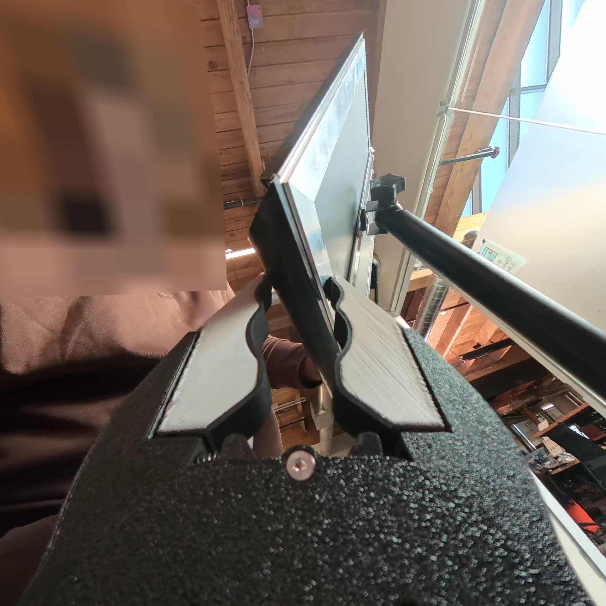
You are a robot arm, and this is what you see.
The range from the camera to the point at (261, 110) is 220.4 cm.
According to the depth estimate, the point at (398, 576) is 3.9 cm from the camera.
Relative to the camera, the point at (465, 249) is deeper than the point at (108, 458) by 11.6 cm.
